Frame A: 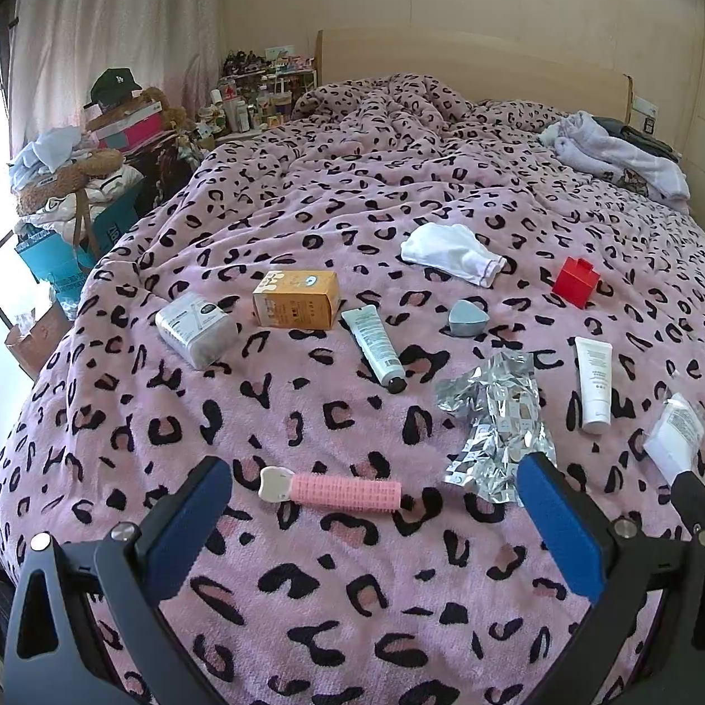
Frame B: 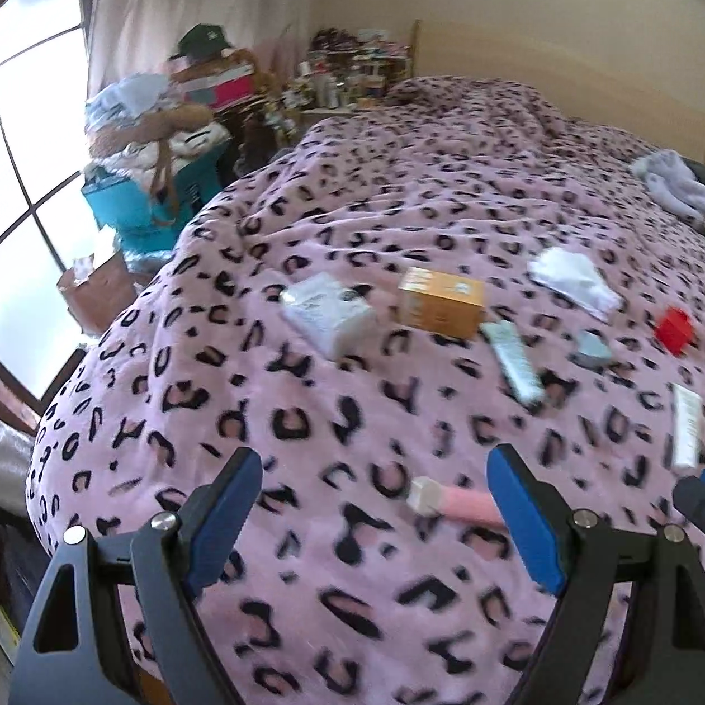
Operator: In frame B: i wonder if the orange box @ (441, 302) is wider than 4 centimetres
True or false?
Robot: true
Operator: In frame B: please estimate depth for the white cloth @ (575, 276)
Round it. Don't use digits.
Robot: thirty-seven centimetres
